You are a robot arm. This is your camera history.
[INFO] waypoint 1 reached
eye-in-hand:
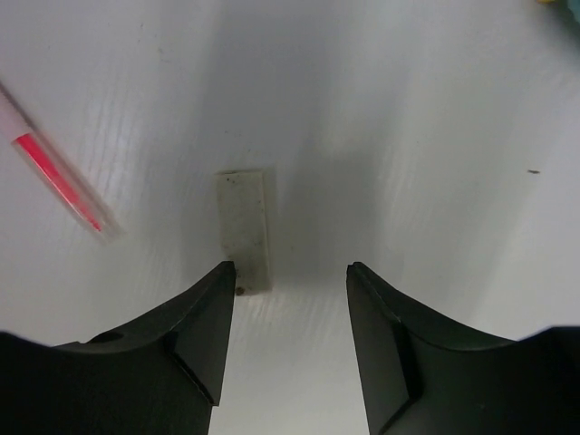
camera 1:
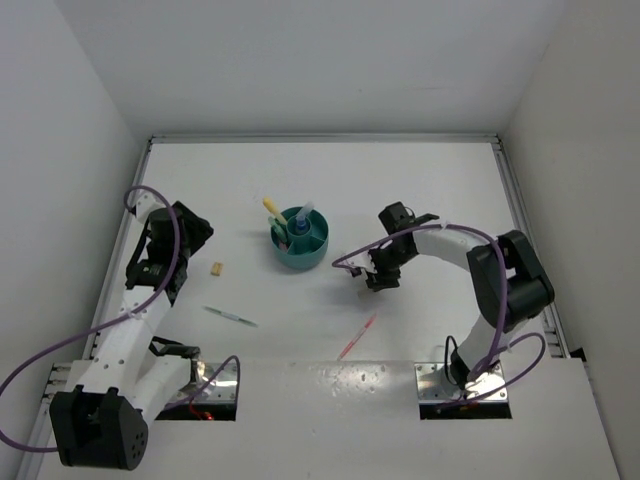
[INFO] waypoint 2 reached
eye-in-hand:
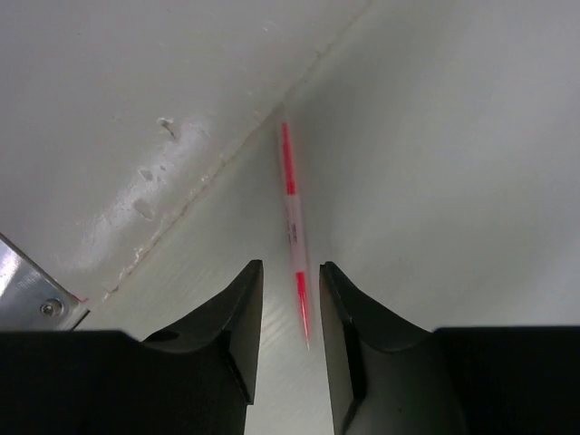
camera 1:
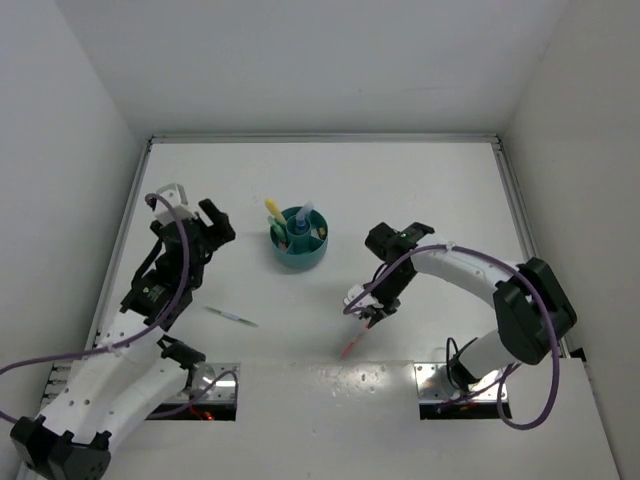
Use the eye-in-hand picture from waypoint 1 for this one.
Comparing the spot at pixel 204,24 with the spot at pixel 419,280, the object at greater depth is the spot at pixel 419,280.
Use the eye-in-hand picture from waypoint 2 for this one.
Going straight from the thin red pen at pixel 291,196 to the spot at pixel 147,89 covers 11 cm.
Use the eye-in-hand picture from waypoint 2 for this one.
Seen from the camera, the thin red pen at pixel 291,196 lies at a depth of 22 cm.
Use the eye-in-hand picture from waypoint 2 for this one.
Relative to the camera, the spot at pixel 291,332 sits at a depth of 23 cm.
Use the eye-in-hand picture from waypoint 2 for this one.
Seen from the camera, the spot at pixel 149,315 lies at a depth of 23 cm.
